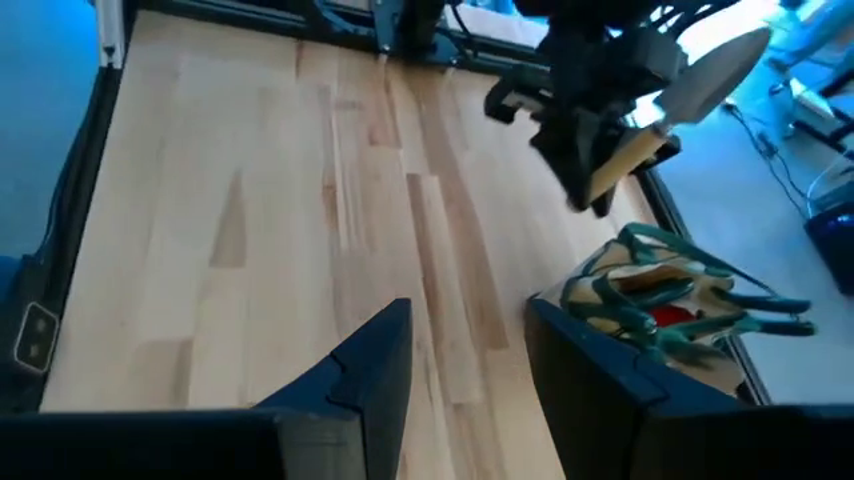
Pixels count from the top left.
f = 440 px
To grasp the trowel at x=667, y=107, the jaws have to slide right.
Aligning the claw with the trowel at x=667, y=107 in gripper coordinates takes 17.1 centimetres to the right and 3.5 centimetres up.
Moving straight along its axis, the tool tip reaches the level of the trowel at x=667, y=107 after 25.8 centimetres.
